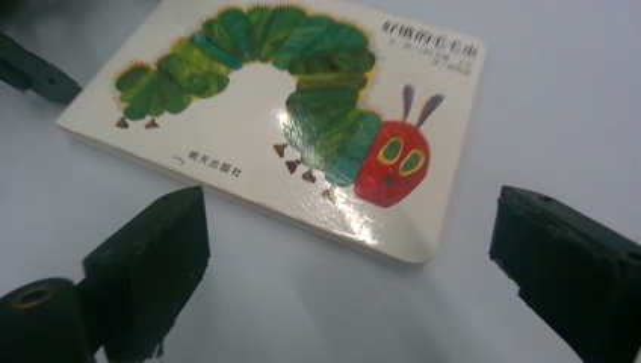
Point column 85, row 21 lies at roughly 20.5 centimeters from the camera.
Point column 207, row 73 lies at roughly 16.4 centimeters from the camera.
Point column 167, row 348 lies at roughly 12.5 centimeters from the camera.
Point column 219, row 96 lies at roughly 15.9 centimeters from the camera.
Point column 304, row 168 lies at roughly 14.3 centimeters from the camera.
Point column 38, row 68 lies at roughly 15.1 centimeters from the camera.
